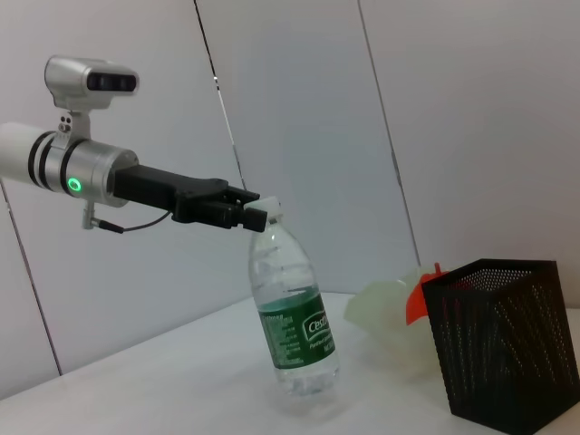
**Question:** is the point at (389, 339) nearer to camera compared to the bottle at (294, 318)
(A) No
(B) Yes
**Answer:** (A)

**Question:** By how much does the camera's distance to the point at (288, 60) exceed its distance to the point at (188, 370)?
(A) 14.2 centimetres
(B) 2.1 centimetres
(C) 3.9 centimetres
(D) 7.5 centimetres
**Answer:** (A)

**Question:** Depth estimate for the point at (36, 357), please.
(A) 86.1 centimetres
(B) 59.4 centimetres
**Answer:** (A)

